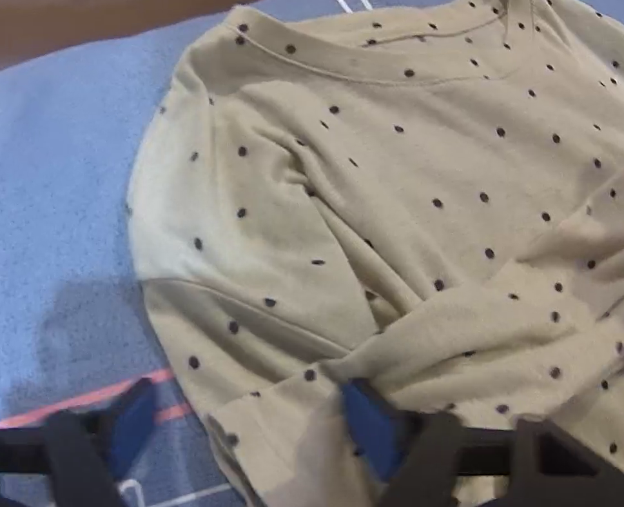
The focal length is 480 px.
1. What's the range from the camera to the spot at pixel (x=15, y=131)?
approximately 20.4 cm
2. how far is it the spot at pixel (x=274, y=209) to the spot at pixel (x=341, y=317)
approximately 4.8 cm
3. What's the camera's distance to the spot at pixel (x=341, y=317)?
approximately 15.2 cm
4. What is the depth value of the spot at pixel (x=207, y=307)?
approximately 15.3 cm
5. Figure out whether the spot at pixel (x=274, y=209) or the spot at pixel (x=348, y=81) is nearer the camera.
the spot at pixel (x=274, y=209)
